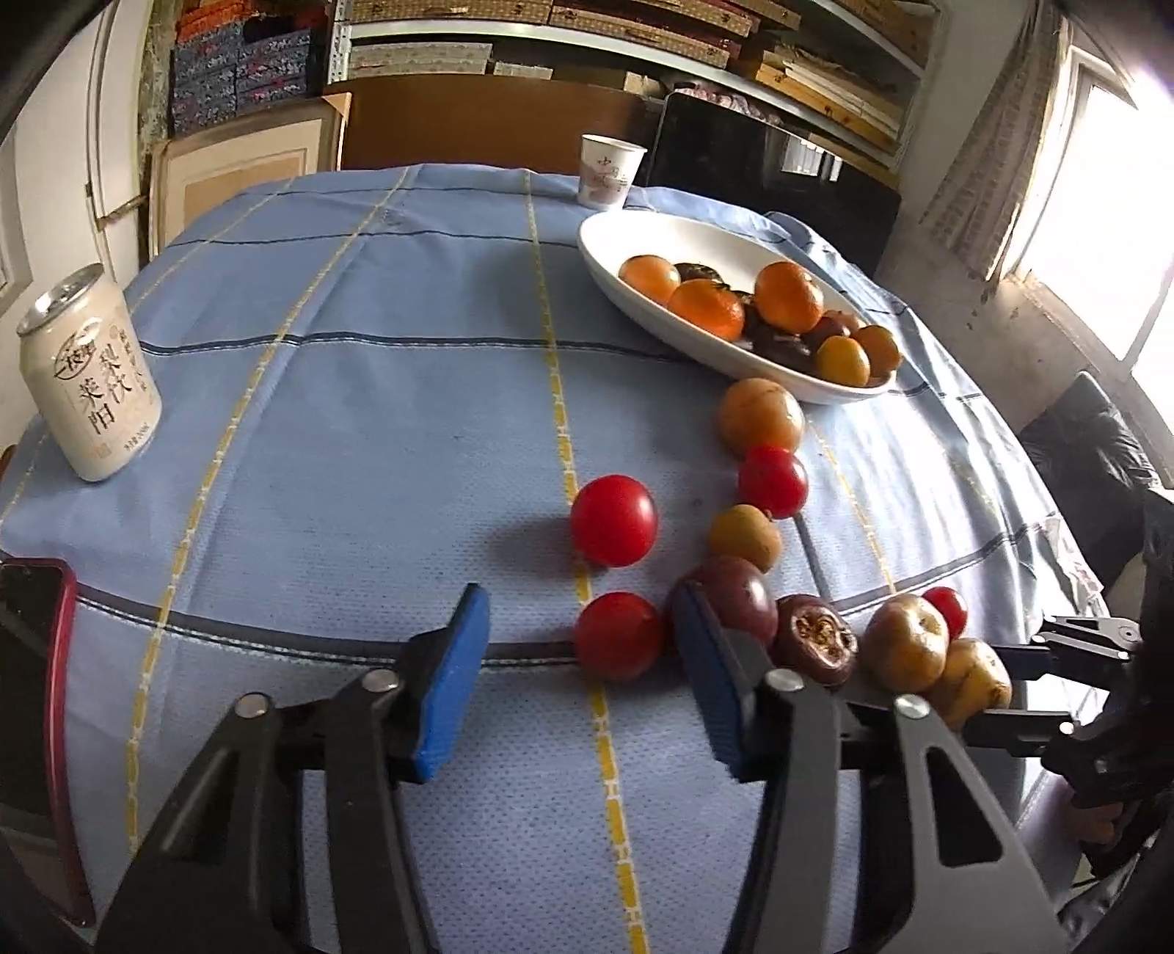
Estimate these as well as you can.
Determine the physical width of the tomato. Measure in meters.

0.03 metres

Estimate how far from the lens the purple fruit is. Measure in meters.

0.13 metres

